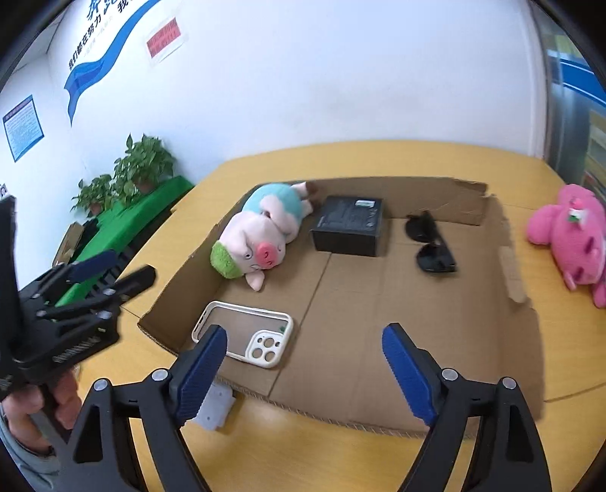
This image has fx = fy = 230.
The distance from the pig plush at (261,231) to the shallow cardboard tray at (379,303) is 18.4 centimetres.
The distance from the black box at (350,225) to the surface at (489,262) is 22.3 centimetres.
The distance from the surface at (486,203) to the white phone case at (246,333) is 42.4 centimetres.
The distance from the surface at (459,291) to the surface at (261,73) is 88.8 centimetres.
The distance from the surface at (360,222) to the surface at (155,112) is 122.1 centimetres.
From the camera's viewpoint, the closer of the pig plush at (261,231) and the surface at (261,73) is the pig plush at (261,231).
